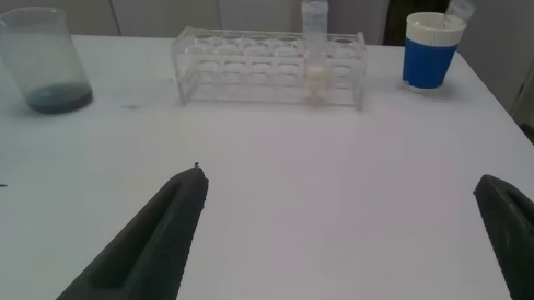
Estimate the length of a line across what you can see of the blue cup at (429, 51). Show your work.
Physical size ≈ 6.4 cm
Edges: (404, 49), (454, 53)
Size in pixels = √((454 − 404)² + (53 − 49)²) = 50 px
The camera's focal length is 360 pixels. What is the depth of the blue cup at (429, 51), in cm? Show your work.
Distance from the camera = focal length × physical size / size in pixels = 360 × 6.4 / 50 = 46.1 cm
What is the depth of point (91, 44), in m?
0.607
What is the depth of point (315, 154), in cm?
38.7
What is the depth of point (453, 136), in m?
0.424
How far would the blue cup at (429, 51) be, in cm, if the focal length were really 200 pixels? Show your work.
Distance from the camera = focal length × physical size / size in pixels = 200 × 6.4 / 50 = 25.6 cm
